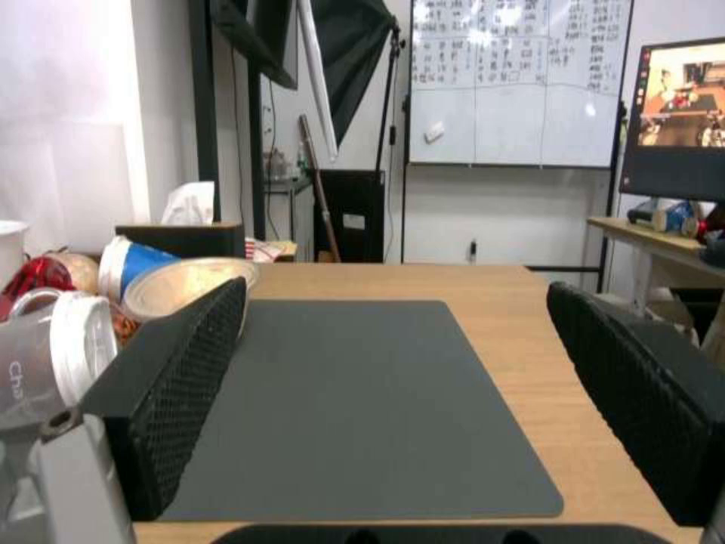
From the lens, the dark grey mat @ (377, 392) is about 39 centimeters away.
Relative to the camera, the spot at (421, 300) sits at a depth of 66 centimeters.
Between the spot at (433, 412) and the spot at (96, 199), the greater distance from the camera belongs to the spot at (96, 199).
